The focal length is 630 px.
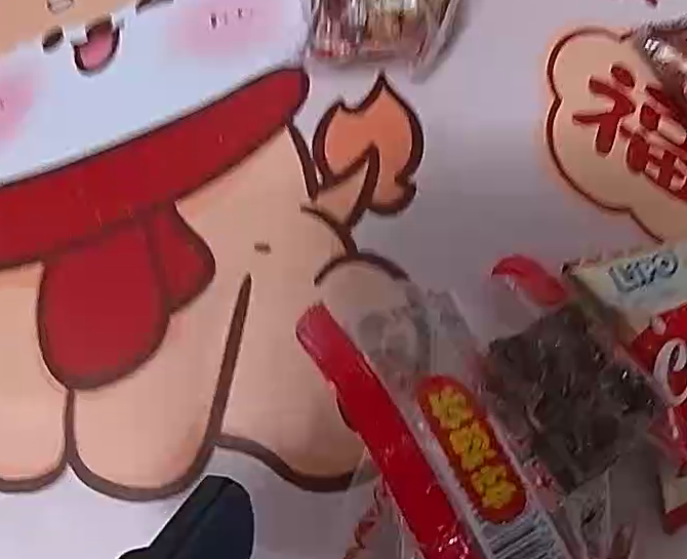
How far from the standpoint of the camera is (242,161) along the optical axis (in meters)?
0.19

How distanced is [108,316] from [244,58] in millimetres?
93

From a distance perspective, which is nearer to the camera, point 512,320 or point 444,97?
point 512,320

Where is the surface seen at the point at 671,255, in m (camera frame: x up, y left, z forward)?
(0.007, -0.093, 0.163)

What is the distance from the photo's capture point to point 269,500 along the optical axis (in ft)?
0.52

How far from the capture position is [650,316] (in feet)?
0.51

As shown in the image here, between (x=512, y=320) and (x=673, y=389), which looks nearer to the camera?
(x=673, y=389)

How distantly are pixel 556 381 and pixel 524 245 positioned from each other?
54mm

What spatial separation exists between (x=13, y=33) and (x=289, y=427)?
18.3cm

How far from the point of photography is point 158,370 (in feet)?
0.56

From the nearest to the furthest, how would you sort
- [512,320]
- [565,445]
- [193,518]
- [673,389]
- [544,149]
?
[193,518] → [565,445] → [673,389] → [512,320] → [544,149]

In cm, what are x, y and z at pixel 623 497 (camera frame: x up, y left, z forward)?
(-6.2, -7.6, 15.6)

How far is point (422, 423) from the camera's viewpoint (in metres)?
0.12

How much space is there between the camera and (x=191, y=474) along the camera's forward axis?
0.528 ft

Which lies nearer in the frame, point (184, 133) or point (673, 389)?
point (673, 389)

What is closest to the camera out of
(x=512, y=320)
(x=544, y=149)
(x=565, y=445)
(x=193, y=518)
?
(x=193, y=518)

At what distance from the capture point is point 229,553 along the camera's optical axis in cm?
10.4

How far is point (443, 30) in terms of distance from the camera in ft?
0.61

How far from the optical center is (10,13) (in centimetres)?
21.2

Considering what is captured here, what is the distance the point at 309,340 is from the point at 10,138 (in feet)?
0.46

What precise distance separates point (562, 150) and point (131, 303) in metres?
0.14

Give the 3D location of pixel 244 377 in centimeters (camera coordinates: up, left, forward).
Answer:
(-2.6, 2.7, 16.9)

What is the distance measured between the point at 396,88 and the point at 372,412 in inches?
4.57
